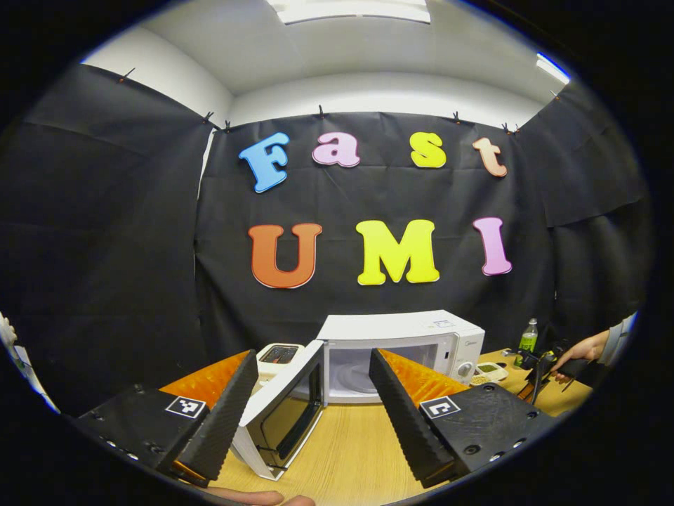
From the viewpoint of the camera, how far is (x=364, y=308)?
88.4cm

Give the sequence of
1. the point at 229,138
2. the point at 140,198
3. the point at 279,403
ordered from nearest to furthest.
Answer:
1. the point at 279,403
2. the point at 140,198
3. the point at 229,138

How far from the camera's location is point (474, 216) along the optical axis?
907mm

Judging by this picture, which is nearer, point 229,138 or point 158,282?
point 158,282

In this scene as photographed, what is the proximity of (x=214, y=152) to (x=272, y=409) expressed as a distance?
1.289 metres

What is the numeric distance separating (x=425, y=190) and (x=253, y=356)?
1.031 meters

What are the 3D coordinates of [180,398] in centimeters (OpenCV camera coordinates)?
(-6.6, 7.2, 5.9)

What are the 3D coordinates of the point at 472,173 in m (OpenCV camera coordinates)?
(0.704, -0.461, 0.931)

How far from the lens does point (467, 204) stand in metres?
0.919

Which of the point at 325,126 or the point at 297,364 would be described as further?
the point at 325,126

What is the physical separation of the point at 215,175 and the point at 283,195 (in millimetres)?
402

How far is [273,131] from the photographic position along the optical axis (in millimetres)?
1028

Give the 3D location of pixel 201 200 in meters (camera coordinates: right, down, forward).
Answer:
(-0.651, -0.294, 0.921)

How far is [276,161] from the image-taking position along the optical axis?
1.003 metres

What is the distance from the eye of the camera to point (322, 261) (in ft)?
3.030

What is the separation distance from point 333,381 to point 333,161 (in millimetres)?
1023

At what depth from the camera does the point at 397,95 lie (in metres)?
1.261

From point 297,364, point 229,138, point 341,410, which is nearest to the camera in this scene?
point 297,364

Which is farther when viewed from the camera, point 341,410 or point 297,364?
point 341,410

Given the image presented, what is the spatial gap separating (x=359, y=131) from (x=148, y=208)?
108.8cm

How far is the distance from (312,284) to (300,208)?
1.253 ft

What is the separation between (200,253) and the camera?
0.868m

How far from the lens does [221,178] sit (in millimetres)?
962
